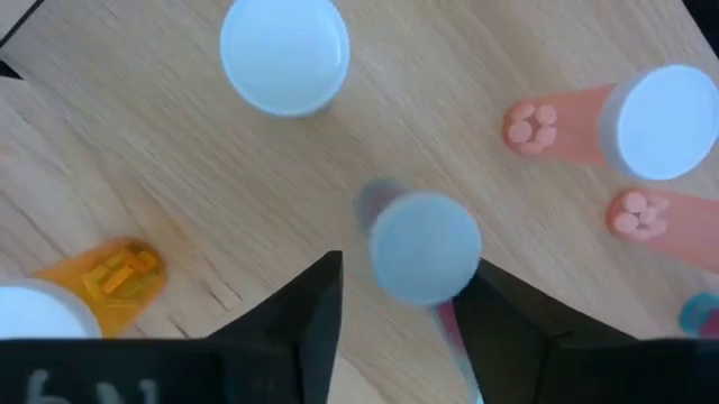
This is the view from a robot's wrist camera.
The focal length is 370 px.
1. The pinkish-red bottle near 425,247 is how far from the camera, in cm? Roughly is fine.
9 centimetres from the camera.
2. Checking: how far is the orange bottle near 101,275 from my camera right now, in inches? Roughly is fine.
Depth: 6 inches.
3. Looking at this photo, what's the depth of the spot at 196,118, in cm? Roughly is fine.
The depth is 13 centimetres.
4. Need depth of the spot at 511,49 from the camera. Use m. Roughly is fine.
Its depth is about 0.14 metres.
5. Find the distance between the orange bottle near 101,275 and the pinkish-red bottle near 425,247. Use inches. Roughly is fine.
Around 6 inches.
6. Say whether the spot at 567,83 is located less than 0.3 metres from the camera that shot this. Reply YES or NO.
YES
